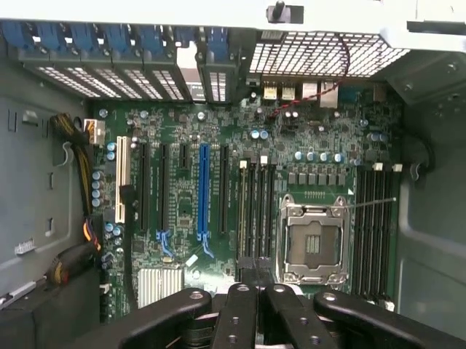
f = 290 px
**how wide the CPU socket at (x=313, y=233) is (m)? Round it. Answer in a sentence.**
The span of the CPU socket at (x=313, y=233) from edge to edge is 0.08 m.

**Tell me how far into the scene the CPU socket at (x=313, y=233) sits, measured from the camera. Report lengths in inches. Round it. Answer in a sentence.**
The estimated depth of the CPU socket at (x=313, y=233) from the camera is 12 in.

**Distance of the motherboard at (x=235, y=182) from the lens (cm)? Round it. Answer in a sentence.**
The range from the camera to the motherboard at (x=235, y=182) is 30 cm.

